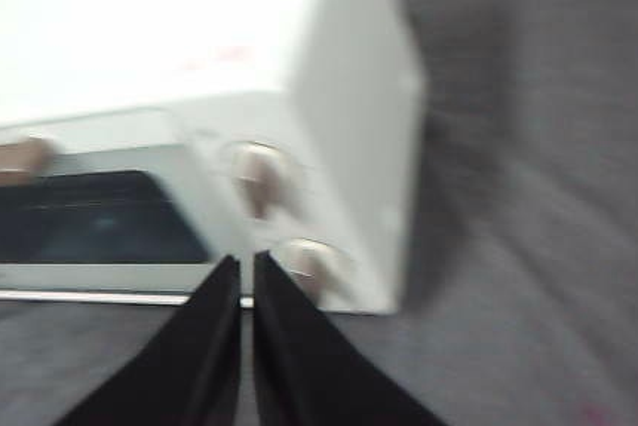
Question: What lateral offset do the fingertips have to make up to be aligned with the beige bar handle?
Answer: 0.126 meters to the left

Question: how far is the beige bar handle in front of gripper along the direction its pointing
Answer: 0.213 meters

